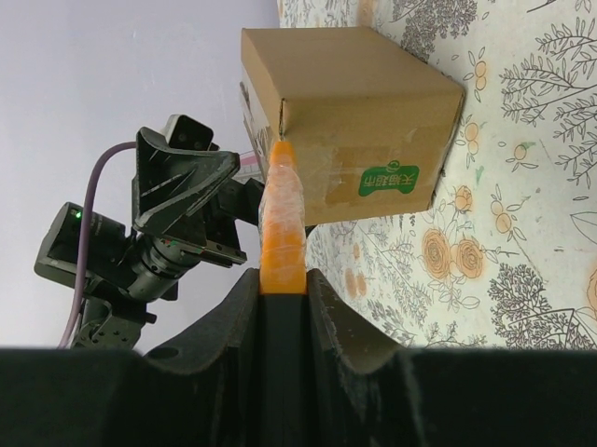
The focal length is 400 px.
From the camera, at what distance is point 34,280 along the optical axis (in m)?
0.776

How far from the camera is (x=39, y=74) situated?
759 millimetres

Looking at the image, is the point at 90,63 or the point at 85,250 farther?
the point at 90,63

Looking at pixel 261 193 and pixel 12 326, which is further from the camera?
pixel 12 326

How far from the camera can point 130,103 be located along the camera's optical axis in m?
0.796

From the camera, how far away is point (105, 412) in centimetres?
2.9

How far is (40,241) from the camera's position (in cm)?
77.6

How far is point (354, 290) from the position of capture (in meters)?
0.505

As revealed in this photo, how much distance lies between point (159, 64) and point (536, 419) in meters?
0.894

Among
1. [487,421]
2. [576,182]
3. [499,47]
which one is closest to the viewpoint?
[487,421]

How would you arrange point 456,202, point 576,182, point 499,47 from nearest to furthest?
point 576,182, point 499,47, point 456,202

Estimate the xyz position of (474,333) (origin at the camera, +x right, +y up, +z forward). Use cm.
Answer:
(11.9, -7.5, 27.5)

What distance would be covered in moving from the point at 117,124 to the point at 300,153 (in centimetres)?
66.5

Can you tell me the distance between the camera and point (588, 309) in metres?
0.189

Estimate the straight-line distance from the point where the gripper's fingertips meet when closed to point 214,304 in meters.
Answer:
0.735

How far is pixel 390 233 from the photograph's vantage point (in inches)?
15.15

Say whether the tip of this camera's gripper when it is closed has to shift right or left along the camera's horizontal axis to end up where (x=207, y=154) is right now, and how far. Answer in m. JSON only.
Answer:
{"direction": "left", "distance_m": 0.058}

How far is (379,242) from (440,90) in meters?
0.192

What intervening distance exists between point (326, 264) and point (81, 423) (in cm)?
59.0

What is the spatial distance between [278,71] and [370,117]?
68 mm

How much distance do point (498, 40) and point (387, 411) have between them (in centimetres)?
24.4

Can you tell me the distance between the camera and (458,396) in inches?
1.21

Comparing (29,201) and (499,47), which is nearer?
(499,47)

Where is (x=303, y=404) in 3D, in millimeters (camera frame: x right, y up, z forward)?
(1, -42, 92)

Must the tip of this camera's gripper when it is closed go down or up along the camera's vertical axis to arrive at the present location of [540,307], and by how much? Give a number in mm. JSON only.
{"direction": "down", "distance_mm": 25}

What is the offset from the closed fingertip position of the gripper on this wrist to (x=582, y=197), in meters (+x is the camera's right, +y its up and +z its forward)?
(0.134, 0.032, 0.036)

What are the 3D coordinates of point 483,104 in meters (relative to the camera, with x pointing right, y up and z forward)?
(0.110, 0.070, 0.242)
